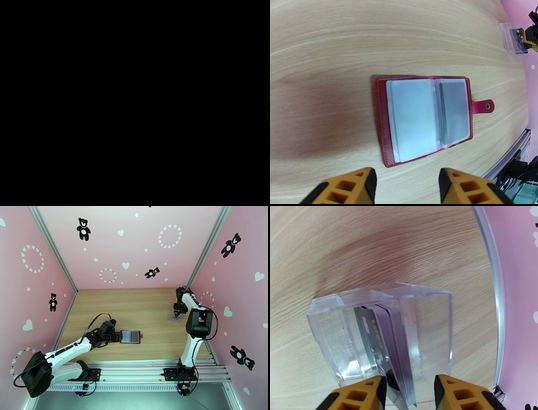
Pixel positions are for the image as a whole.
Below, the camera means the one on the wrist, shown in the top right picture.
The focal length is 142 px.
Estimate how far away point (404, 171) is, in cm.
16.9
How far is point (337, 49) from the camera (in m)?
0.136
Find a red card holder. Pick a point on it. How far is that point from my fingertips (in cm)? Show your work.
Where the fingertips would meet: at (408, 173), depth ≈ 9.0 cm
Red card holder: at (380, 134), depth ≈ 15.4 cm
Ahead = object depth − fingertip depth = 15.4 − 9.0 = 6.4 cm
Right of the fingertips ≈ -3.0 cm
Down from the fingertips ≈ -1.6 cm
Distance = √(ahead² + right² + down²) = √(6.4² + (-3.0)² + (-1.6)²) = 7.2 cm
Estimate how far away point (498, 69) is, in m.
0.282
